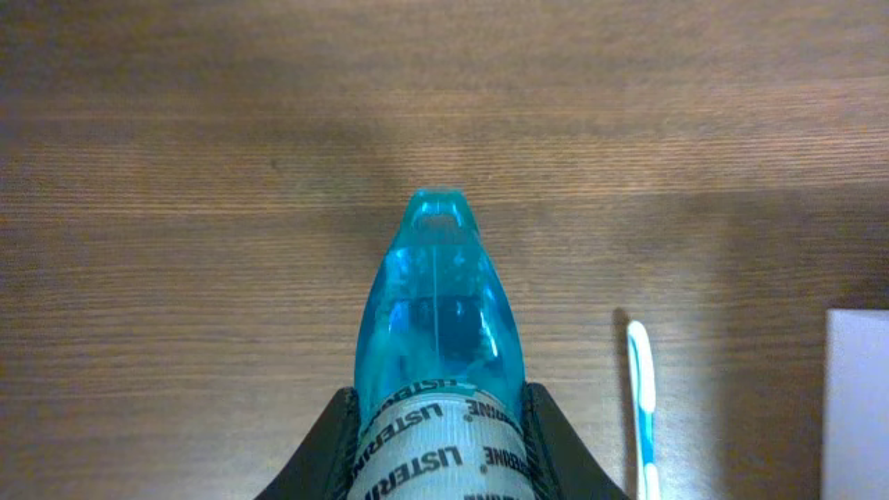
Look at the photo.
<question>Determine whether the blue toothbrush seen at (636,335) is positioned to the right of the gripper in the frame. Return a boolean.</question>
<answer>true</answer>
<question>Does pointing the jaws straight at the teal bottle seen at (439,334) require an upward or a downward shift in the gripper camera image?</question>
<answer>up</answer>
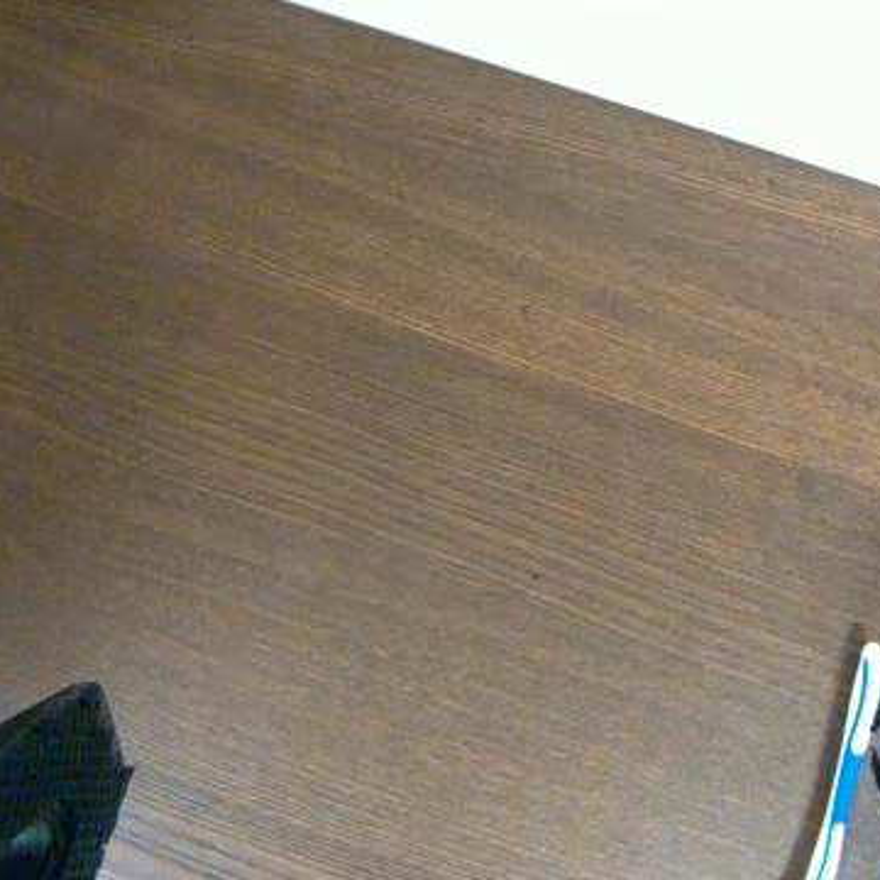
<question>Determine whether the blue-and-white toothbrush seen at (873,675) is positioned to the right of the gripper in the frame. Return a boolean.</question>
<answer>true</answer>
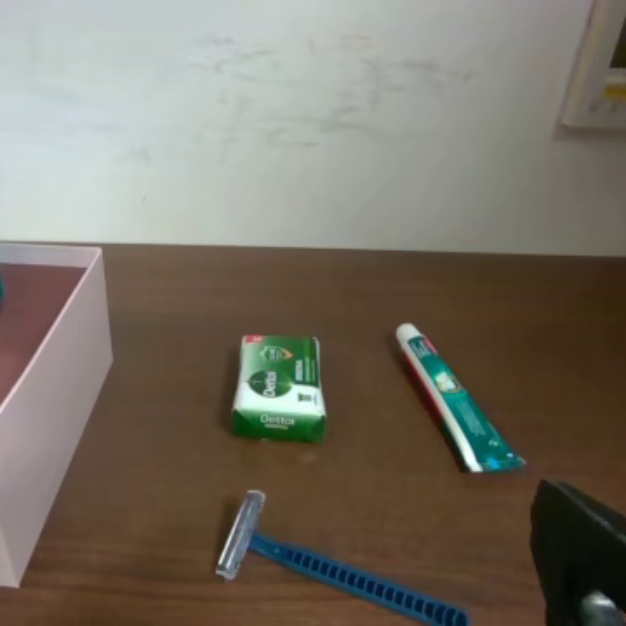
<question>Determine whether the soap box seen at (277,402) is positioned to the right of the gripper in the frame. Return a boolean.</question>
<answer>true</answer>
